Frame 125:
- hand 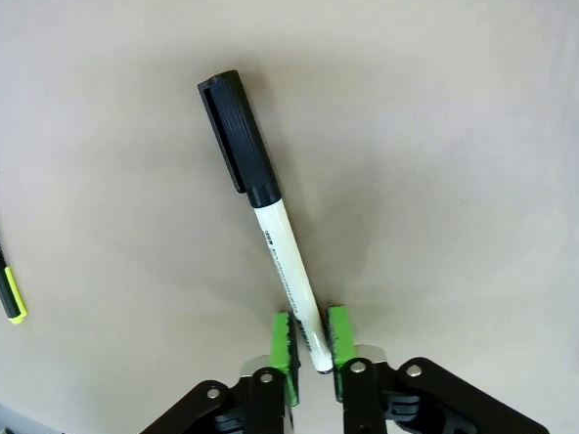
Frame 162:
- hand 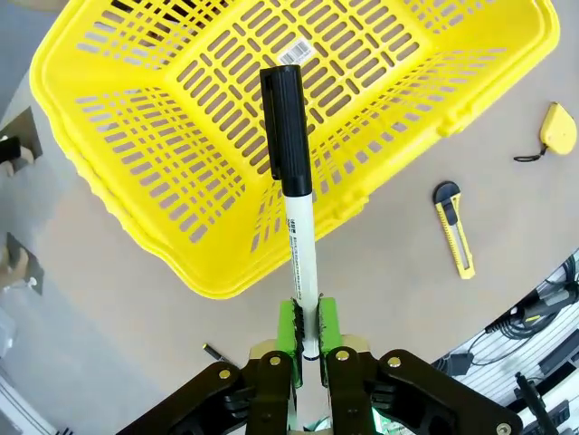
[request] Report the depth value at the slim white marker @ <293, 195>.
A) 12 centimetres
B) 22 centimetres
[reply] A) 12 centimetres
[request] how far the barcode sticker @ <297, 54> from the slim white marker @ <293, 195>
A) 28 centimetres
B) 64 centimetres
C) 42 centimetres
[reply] A) 28 centimetres
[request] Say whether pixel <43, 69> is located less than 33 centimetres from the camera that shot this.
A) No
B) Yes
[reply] B) Yes
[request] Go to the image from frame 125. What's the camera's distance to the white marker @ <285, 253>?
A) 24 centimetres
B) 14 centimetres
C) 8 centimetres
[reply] B) 14 centimetres
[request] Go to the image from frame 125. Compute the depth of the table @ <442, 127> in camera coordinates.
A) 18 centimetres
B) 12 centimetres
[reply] B) 12 centimetres
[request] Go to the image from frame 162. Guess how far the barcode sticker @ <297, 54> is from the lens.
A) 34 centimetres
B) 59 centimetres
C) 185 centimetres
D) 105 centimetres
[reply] A) 34 centimetres
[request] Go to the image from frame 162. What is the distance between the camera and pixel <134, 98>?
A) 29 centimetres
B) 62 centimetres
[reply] A) 29 centimetres
